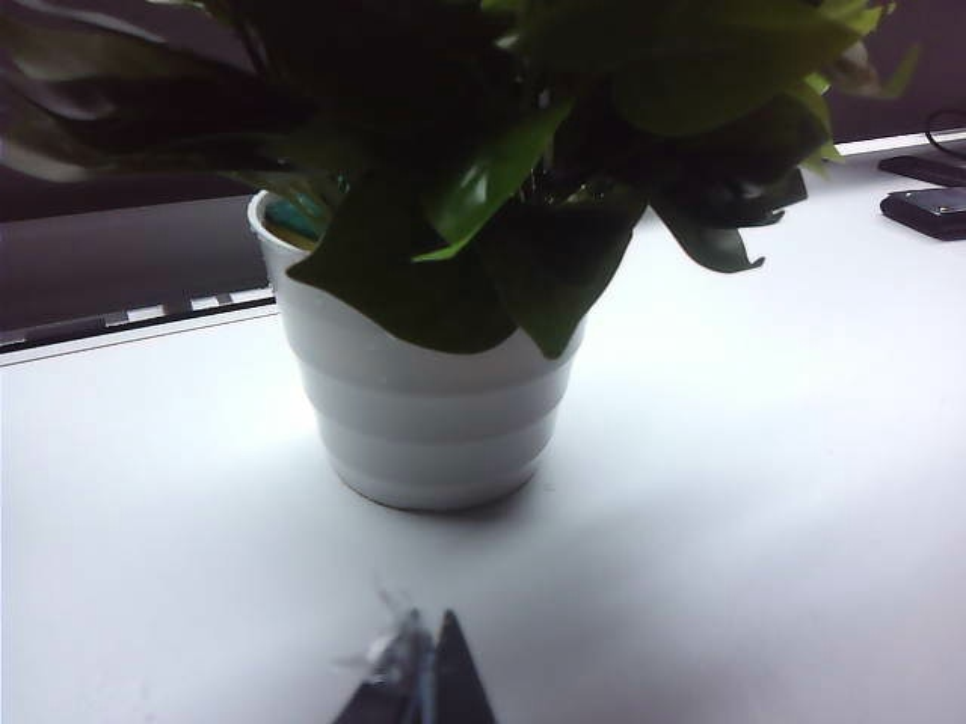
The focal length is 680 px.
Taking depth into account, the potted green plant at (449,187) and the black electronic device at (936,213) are 70.7 centimetres apart.
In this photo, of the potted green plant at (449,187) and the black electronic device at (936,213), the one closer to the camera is the potted green plant.
